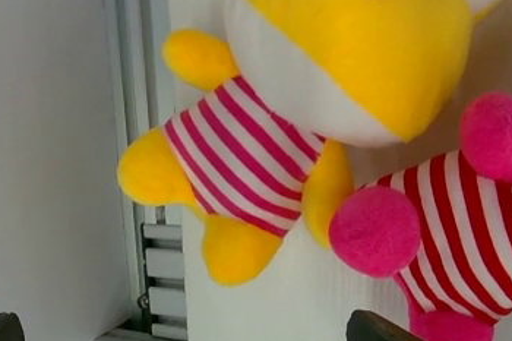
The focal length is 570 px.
Q: Suppose another picture is butted against this photo's right edge. Is the yellow toy nearer that shared border than the opposite edge?
A: yes
Q: Should a hand pushing the yellow toy toward the gripper rest on its right side, camera's view?
A: yes
